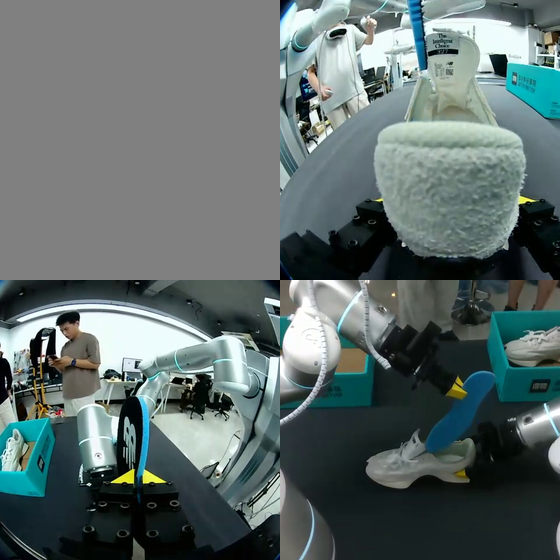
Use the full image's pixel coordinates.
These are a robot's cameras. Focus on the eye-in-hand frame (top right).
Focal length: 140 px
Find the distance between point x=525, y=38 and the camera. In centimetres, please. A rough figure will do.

Approx. 245 cm

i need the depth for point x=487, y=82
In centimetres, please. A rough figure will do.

Approx. 71 cm

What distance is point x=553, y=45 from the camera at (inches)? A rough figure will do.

Approx. 71 in

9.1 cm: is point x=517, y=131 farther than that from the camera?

Yes

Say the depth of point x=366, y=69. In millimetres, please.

Approx. 3545 mm

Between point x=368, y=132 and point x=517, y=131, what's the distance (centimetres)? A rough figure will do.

Approx. 34 cm

